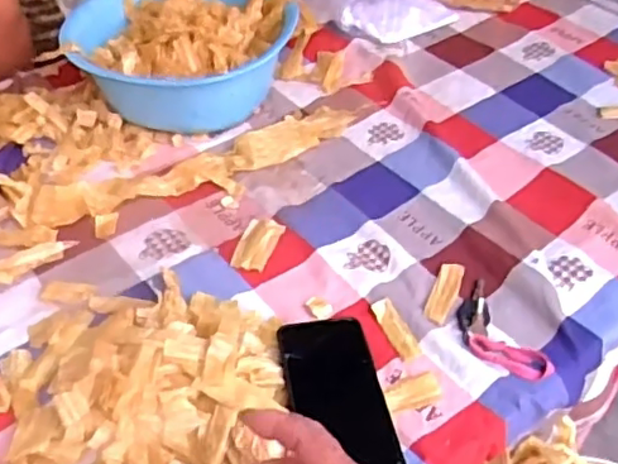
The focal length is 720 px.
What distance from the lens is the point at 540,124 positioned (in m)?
0.849

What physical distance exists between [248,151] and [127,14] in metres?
0.264

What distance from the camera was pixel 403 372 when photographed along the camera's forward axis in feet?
2.034

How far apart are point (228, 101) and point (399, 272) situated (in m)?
0.293

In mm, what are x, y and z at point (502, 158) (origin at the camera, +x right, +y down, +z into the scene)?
(220, -83, 812)

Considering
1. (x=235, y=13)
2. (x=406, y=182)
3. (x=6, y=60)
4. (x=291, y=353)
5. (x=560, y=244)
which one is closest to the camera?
(x=291, y=353)

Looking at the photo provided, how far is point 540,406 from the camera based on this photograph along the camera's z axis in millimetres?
594

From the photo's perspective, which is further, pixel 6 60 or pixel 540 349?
pixel 6 60

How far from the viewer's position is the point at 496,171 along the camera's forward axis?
800mm

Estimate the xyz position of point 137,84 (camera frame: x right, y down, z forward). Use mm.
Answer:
(-188, -163, 806)

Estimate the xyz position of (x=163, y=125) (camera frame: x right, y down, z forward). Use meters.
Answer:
(-0.167, -0.122, 0.841)

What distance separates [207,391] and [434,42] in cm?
64.2

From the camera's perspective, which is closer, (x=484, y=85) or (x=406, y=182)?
(x=406, y=182)

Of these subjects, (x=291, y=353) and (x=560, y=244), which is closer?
(x=291, y=353)

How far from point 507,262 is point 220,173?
0.327 meters

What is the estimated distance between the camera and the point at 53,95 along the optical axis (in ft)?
2.922

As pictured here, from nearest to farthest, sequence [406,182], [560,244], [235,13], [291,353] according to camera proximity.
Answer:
[291,353] < [560,244] < [406,182] < [235,13]

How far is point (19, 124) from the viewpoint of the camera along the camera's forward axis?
852mm

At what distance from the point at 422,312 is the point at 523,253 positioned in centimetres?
12.6

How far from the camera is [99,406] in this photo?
0.579 m

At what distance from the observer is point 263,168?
81.4cm

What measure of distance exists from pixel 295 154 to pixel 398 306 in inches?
9.78

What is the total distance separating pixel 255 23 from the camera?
883 millimetres
